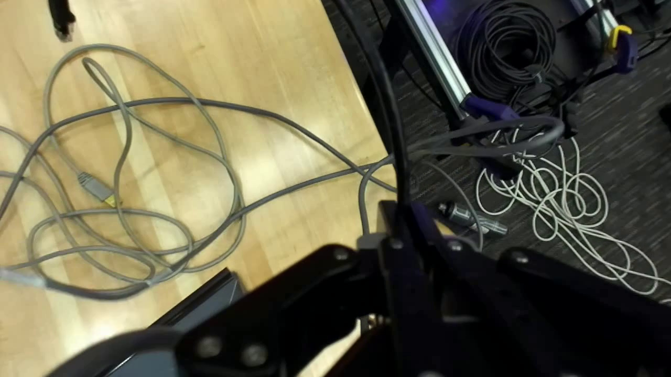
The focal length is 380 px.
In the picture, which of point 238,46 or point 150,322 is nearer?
point 150,322

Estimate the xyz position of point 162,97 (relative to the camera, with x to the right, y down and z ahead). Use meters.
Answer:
(-0.209, -0.110, 0.463)

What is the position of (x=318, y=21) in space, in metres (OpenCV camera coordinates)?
(-0.022, -0.214, 0.490)

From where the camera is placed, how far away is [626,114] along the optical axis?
1.620 m

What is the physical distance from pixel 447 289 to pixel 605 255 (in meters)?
1.769

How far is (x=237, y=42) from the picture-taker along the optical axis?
18.89 inches

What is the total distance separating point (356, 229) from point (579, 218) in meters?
1.442

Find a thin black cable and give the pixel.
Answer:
(387, 99)

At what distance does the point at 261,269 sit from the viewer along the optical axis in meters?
0.445

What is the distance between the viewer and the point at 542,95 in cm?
62.5

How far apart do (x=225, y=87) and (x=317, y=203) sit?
0.182m

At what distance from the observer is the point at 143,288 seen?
432 mm

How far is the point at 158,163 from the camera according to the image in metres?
0.451

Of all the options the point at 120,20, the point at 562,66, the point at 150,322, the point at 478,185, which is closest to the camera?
the point at 150,322

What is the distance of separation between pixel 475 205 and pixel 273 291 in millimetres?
1517

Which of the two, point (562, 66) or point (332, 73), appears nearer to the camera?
point (332, 73)

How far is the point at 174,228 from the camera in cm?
44.3

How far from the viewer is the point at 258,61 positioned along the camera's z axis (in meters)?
0.479
